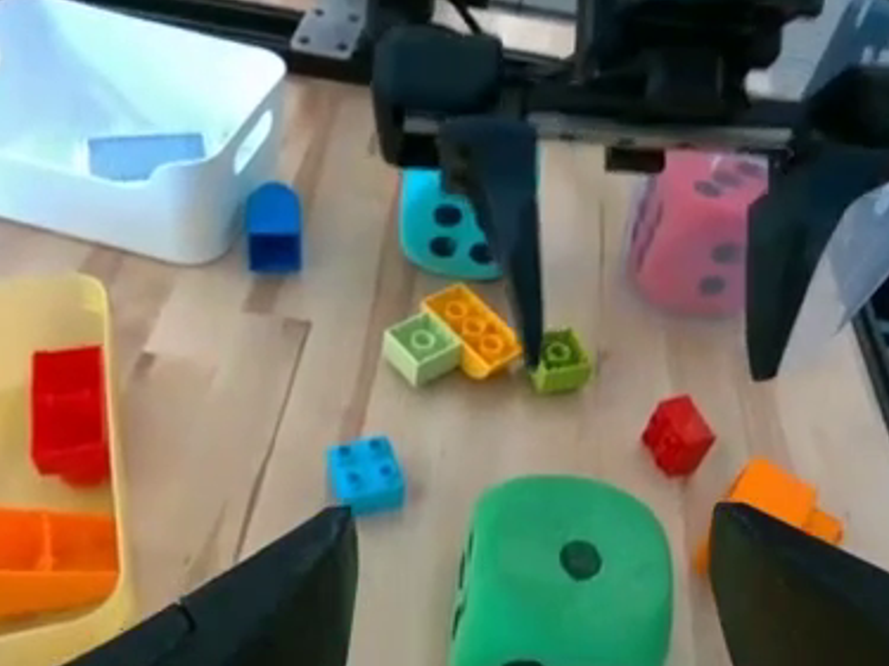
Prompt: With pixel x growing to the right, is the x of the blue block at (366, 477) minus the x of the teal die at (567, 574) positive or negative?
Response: Negative.

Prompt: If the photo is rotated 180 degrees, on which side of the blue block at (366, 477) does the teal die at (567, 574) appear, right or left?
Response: Left.

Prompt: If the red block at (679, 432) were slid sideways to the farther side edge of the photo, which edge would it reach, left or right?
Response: Left.

